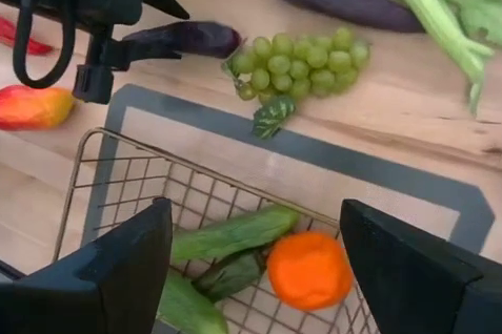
To place the dark purple eggplant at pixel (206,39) at the leaf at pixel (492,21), the robot would have to move it horizontally to the right in the image.
Compared with the jaws, the orange fruit at pixel (307,263) is further to the right in the image.
Along the image's vertical axis, the dark purple eggplant is displaced from the basket at pixel (143,173) in this direction: up.
To place the leaf at the basket at pixel (143,173), the robot would have to move it horizontally to the left in the image.
